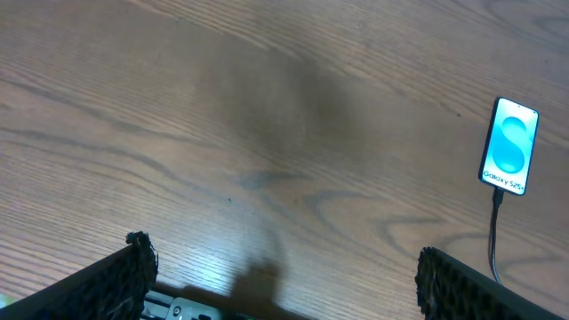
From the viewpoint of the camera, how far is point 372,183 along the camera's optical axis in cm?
44.0

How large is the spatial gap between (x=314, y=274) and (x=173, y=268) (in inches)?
7.58

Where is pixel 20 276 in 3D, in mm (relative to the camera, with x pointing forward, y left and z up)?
(371, 344, -151)

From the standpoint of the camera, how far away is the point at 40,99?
421mm

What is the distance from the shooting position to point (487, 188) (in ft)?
1.496

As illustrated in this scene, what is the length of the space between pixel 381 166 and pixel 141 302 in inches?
15.89

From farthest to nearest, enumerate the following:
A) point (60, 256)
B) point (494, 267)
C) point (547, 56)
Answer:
point (547, 56)
point (494, 267)
point (60, 256)

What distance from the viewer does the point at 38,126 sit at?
1.352 ft

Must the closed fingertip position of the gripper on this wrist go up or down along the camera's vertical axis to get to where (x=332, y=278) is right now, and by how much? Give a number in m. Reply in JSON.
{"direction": "down", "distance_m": 0.132}

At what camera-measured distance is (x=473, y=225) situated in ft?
1.444

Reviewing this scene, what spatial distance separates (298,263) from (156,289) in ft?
0.632

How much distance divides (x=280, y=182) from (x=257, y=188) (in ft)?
0.114

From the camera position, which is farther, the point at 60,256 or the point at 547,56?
the point at 547,56

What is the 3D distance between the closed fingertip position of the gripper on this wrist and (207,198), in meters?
0.336

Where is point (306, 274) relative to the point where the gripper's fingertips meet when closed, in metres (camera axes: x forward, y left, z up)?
(0.307, -0.029, -0.125)

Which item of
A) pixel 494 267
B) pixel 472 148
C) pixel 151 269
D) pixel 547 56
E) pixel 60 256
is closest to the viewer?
pixel 151 269

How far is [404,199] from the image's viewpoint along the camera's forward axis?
0.439 metres

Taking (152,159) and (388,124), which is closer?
(152,159)

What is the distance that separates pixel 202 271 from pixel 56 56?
394mm

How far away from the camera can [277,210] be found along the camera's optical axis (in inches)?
16.44

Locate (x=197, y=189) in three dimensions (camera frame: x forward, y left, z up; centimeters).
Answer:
(41.4, 12.7, -4.2)

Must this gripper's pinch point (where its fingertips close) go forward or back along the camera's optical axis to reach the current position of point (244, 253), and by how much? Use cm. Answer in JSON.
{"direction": "forward", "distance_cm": 30.6}

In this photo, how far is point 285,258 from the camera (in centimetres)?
40.5

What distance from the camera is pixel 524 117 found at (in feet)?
1.585

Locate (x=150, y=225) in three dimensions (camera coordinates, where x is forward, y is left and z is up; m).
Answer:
(0.398, 0.188, -0.090)

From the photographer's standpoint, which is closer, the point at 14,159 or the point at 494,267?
the point at 14,159

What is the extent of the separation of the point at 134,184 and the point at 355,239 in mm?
325
